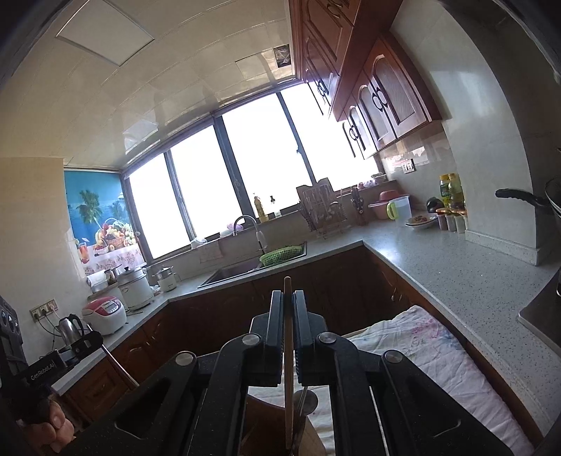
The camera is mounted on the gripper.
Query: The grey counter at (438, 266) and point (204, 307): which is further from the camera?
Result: point (204, 307)
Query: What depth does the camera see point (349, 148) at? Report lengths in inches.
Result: 65.7 inches
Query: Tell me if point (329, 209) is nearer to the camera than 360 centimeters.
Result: yes
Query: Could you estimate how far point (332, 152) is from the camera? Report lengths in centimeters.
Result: 180.5 centimeters
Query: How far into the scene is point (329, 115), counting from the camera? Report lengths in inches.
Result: 57.2 inches
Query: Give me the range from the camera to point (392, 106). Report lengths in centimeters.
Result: 73.6 centimeters
